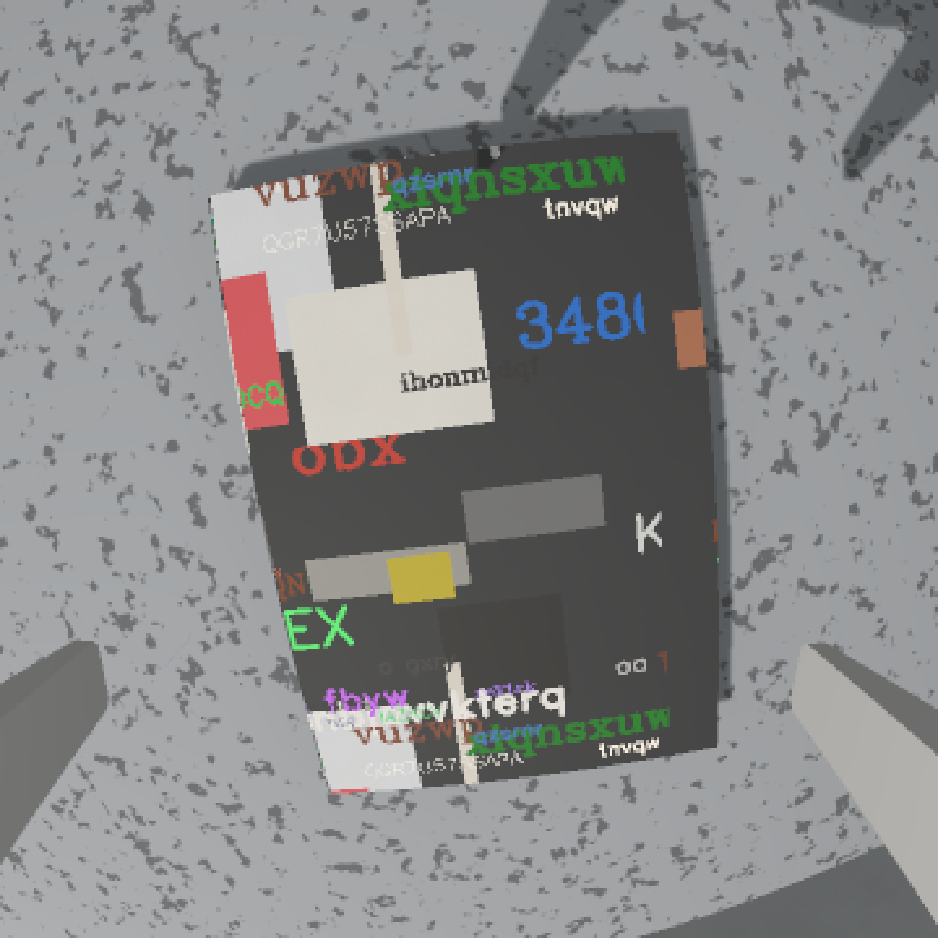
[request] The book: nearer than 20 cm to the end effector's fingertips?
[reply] Yes
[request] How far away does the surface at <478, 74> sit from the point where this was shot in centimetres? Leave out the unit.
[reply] 20.1
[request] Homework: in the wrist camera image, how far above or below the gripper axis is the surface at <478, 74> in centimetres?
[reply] up: 12.9
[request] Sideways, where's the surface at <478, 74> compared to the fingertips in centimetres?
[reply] right: 0.9
